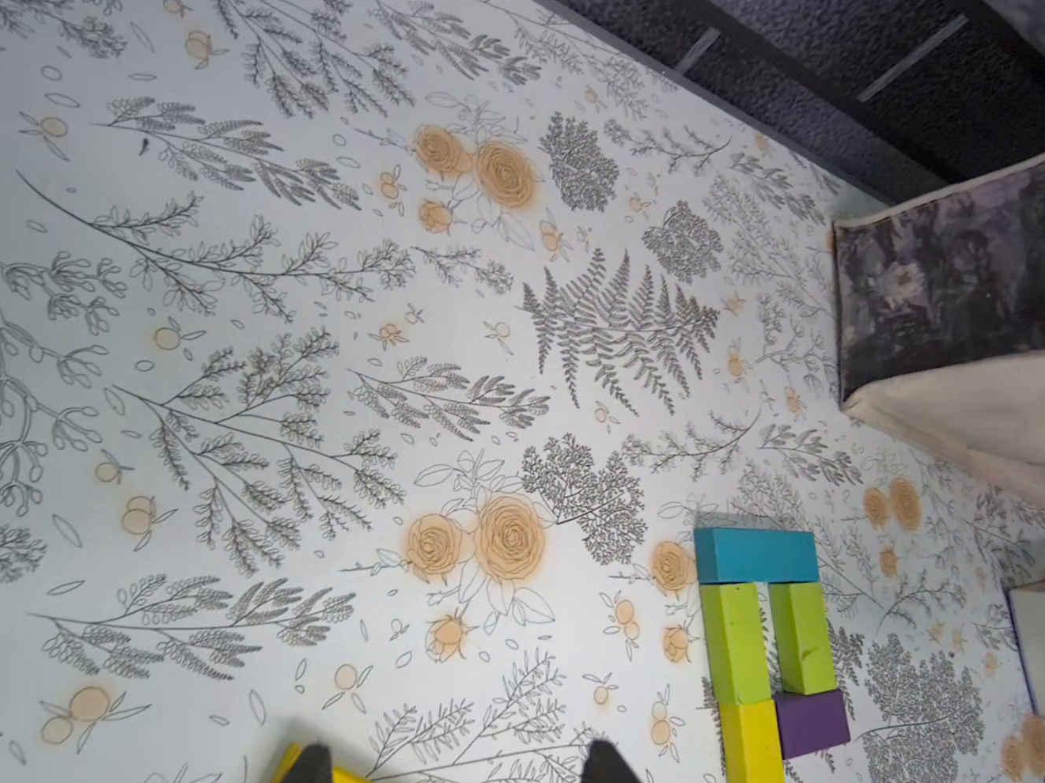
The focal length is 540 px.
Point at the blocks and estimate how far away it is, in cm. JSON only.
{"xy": [733, 652], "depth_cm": 29.4}
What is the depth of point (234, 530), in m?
0.213
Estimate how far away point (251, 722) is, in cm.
20.4
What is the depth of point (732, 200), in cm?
39.1
